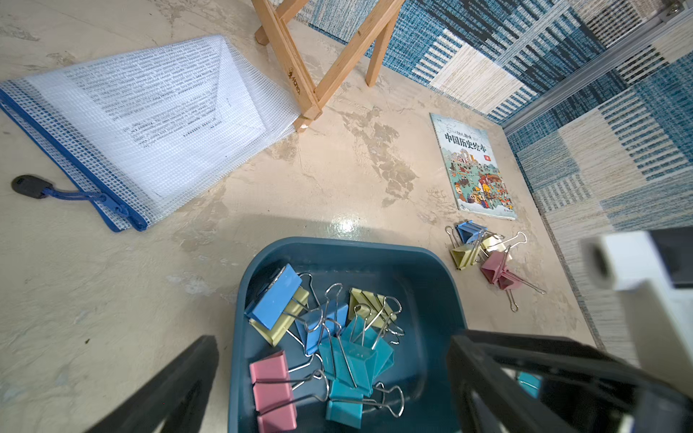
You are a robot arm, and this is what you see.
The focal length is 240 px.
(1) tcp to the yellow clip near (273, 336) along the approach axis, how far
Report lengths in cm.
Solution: 7.5
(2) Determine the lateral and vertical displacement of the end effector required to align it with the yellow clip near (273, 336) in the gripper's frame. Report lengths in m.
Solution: 0.052 to the left and 0.093 down
